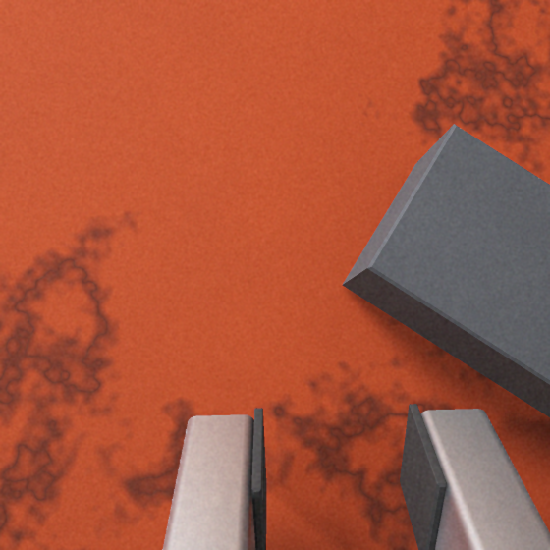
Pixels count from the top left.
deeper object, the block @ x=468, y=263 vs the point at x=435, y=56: The point at x=435, y=56
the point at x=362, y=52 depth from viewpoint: 5 in
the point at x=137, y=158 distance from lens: 5 in
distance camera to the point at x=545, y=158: 5 in
